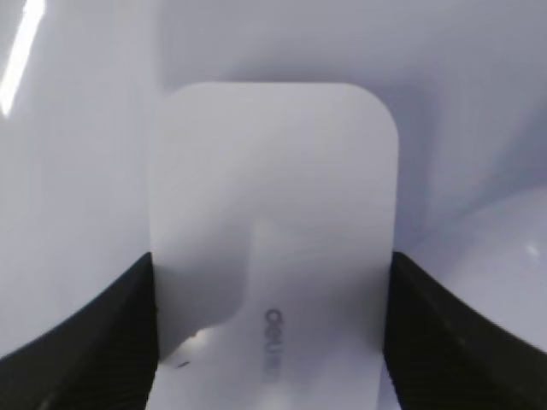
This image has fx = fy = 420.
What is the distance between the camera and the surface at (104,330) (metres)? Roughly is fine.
0.08 m.
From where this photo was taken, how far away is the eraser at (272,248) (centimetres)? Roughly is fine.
11 cm.
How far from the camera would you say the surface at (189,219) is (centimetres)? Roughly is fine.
11 cm.
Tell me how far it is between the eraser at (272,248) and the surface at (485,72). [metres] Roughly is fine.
0.08 m.
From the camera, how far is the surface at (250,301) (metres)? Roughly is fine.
0.11 m.
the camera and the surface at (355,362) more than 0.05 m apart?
Yes.
